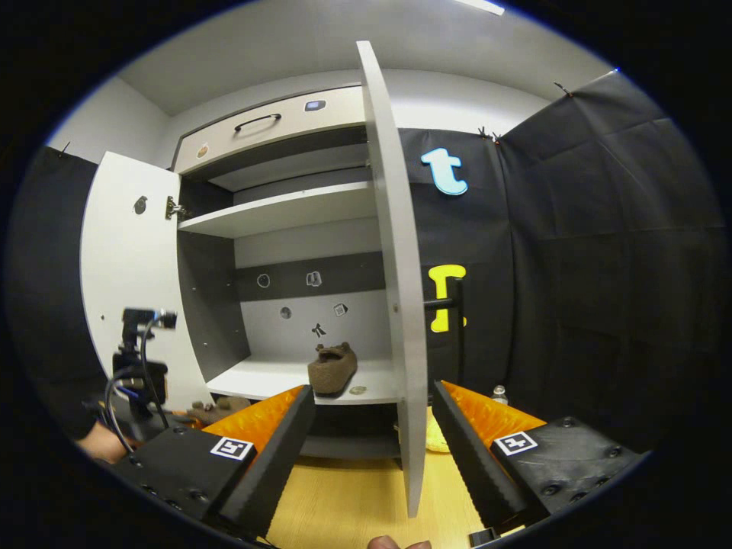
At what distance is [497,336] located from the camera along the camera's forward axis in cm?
104.1

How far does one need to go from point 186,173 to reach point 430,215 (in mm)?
949

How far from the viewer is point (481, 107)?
107.4 cm

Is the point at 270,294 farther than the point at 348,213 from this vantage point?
Yes

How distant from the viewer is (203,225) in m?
0.473

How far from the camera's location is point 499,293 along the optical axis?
1.040 m

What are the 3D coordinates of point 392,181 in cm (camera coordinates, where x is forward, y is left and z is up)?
(15.8, -1.8, 7.3)

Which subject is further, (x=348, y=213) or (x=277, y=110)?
(x=348, y=213)

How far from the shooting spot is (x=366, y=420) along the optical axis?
22.71 inches

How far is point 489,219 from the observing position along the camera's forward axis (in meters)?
1.043

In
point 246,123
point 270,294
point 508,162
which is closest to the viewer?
point 246,123

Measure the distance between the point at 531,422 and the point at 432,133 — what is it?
1373mm

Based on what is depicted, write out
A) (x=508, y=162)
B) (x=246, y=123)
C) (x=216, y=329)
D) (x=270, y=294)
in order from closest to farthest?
(x=246, y=123), (x=216, y=329), (x=270, y=294), (x=508, y=162)

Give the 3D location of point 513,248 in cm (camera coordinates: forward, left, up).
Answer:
(103.7, -72.0, 14.6)

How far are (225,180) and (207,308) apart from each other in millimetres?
413

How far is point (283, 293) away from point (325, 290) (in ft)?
0.442

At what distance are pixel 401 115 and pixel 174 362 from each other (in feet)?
4.997

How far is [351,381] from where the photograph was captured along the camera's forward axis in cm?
50.6

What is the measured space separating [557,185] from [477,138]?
1.976ft

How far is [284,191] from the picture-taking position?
0.695 m

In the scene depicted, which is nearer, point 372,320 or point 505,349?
point 372,320

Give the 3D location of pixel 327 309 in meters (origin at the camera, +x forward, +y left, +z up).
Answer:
(0.707, 0.114, -0.116)

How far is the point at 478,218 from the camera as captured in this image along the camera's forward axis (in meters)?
1.043
